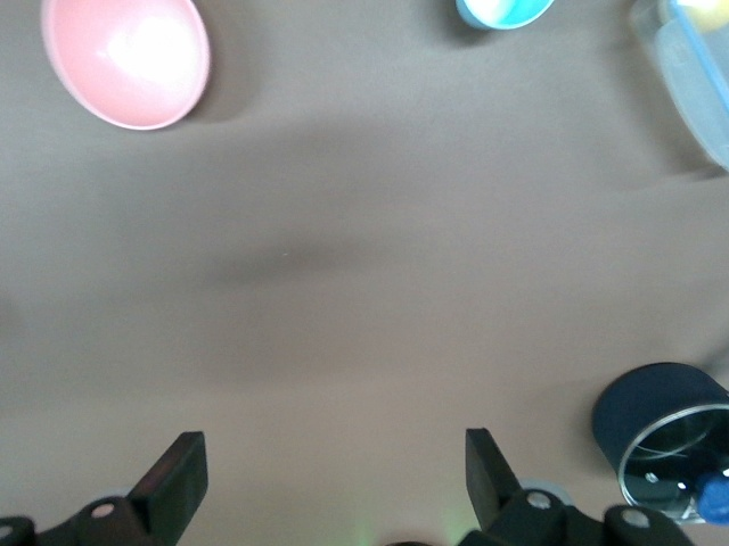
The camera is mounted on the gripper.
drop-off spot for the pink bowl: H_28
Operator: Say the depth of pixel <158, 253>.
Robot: 49.7 centimeters
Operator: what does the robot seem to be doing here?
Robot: it seems to be hovering over a table with some containers on it, with its gripper open and empty.
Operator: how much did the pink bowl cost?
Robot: can't tell from the photo
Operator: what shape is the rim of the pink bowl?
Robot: round, slightly oval
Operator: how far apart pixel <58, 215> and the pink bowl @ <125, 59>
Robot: 19.3 centimeters
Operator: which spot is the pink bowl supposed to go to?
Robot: the pink bowl should go to H_28.
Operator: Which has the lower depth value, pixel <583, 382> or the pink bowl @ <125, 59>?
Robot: the pink bowl @ <125, 59>
